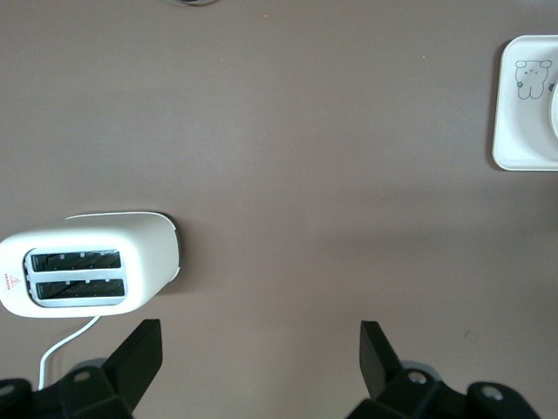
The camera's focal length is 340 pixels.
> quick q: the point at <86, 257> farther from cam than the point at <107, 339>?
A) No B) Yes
A)
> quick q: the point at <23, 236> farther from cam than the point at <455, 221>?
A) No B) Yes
A)
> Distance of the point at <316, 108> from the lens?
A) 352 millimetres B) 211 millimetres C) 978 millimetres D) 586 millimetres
D)
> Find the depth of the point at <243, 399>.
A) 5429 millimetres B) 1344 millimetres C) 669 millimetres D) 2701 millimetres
C)
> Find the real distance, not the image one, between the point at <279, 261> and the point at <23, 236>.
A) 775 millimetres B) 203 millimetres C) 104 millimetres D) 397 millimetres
D)
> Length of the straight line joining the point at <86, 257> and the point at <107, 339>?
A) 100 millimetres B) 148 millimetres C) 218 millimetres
C)
